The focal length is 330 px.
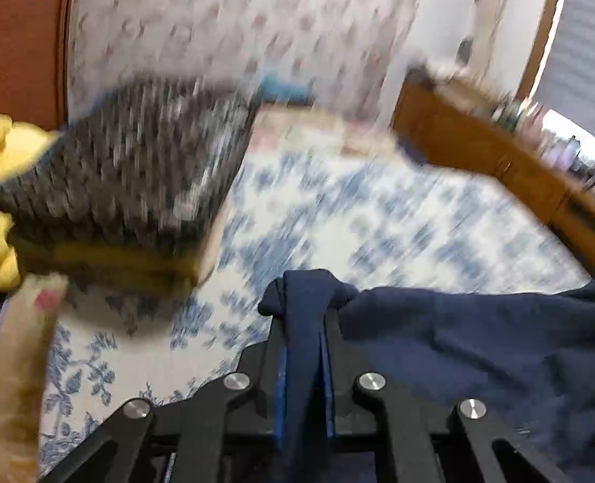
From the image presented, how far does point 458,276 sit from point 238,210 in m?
0.243

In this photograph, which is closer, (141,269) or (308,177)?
(141,269)

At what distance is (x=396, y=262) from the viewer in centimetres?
31.8

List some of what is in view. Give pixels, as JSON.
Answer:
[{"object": "navy blue garment", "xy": [495, 347]}]

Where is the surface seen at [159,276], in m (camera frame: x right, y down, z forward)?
(-0.098, 0.025, 0.218)

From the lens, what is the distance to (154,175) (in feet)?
0.692

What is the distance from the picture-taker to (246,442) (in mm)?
63

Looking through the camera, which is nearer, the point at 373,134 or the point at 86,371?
the point at 86,371

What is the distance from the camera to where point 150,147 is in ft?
0.801

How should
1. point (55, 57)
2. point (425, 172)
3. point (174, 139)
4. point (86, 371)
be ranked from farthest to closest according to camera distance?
point (55, 57) → point (425, 172) → point (174, 139) → point (86, 371)

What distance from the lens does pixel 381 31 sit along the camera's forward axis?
6.015 ft

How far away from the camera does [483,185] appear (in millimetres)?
563

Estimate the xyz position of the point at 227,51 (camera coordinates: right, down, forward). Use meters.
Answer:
(-0.443, -1.173, 1.758)

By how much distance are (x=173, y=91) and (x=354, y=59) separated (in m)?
2.007

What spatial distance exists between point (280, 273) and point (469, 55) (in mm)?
2384

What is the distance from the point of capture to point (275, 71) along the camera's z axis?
1.918 meters

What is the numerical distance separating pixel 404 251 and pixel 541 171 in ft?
4.421

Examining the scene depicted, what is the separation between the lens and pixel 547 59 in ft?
4.467
